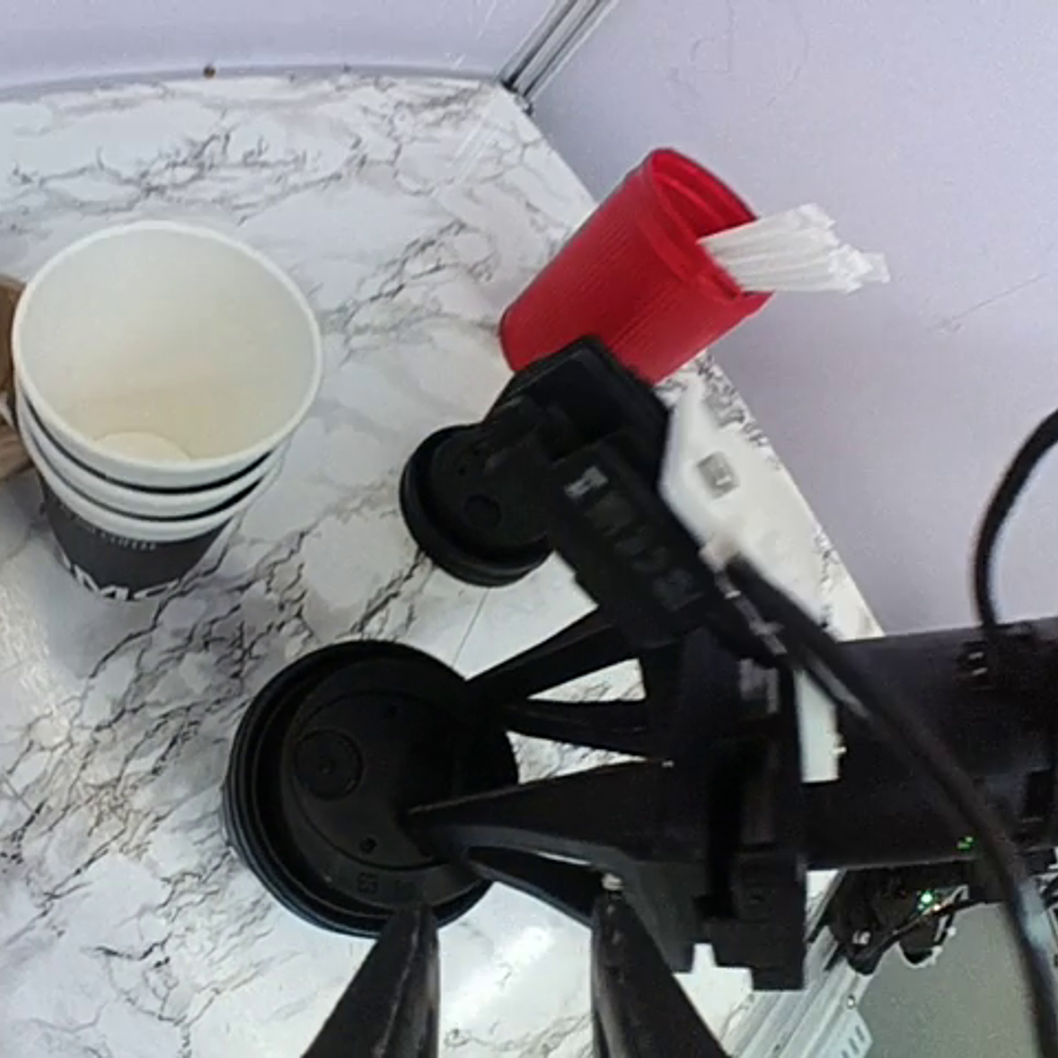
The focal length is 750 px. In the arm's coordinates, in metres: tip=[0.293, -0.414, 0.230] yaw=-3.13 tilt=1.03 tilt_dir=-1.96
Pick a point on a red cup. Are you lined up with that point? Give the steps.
Red cup: at (633, 281)
Going straight down, the gripper lands at: (294, 910)
Error right in the picture ~ 0.147 m
Error up in the picture ~ 0.305 m
Picture right, in the arm's axes = (cos(yaw), sin(yaw)) = (cos(-3.13), sin(-3.13)) = (-1.000, -0.012)
Picture up, in the arm's axes = (-sin(yaw), cos(yaw)) = (0.012, -1.000)
Move = error right * picture right + error up * picture up = 0.147 * (-1.000, -0.012) + 0.305 * (0.012, -1.000) = (-0.143, -0.307) m
New position = tip + move = (0.293, -0.414) + (-0.143, -0.307) = (0.150, -0.721) m
Length of the move = sqrt((-0.143)**2 + (-0.307)**2) = 0.339 m
Lined up (within 0.02 m)? 0.339 >= 0.02, so no
